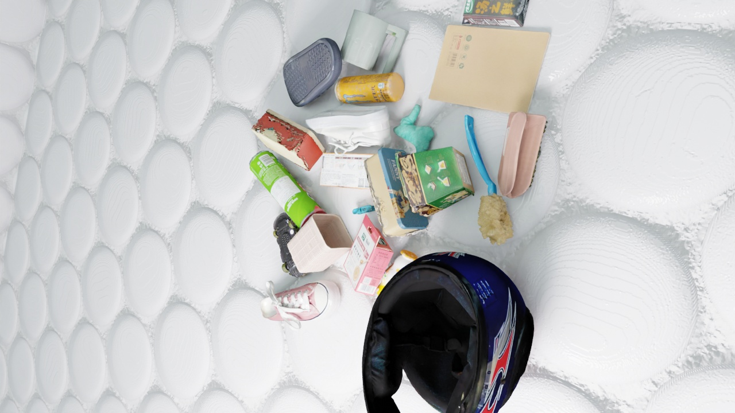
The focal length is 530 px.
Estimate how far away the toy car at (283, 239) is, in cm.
122.8
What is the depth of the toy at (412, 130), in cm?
104.6
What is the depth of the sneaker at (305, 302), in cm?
118.6
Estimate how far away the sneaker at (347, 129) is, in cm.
112.0
